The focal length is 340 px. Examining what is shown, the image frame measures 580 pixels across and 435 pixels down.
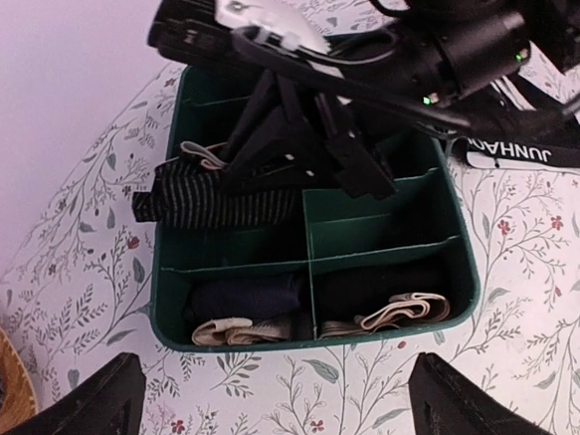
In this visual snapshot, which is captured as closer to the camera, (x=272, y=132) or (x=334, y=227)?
(x=272, y=132)

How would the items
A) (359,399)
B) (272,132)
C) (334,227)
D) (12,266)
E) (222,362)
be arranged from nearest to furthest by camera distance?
(272,132)
(359,399)
(222,362)
(334,227)
(12,266)

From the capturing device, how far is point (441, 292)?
9.64 inches

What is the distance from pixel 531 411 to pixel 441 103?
11.36 inches

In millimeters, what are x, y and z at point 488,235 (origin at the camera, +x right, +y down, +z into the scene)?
(201, 20, 304)

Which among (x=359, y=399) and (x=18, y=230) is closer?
(x=359, y=399)

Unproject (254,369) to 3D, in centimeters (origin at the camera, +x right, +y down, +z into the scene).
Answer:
(-3.1, 13.6, 28.2)

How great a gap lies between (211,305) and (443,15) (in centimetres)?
25.2

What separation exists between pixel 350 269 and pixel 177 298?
0.142 metres

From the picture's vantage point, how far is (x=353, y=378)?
268 millimetres

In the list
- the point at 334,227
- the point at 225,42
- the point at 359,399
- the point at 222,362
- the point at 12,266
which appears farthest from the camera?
the point at 12,266

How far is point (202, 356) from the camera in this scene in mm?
292

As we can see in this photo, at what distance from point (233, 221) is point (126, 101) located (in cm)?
34.7

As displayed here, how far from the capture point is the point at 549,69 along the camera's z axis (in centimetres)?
38.8

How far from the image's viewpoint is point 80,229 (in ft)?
1.212

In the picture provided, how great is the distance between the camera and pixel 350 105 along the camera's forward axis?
157 mm

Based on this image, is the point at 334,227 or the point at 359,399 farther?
the point at 334,227

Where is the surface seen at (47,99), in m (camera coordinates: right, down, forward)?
(-0.304, -0.146, 0.331)

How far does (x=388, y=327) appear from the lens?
0.246 meters

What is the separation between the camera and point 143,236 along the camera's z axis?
35.3cm

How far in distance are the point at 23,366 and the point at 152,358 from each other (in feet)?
0.521

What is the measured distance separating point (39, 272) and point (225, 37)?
40.3 centimetres

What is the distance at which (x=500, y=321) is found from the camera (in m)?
0.267
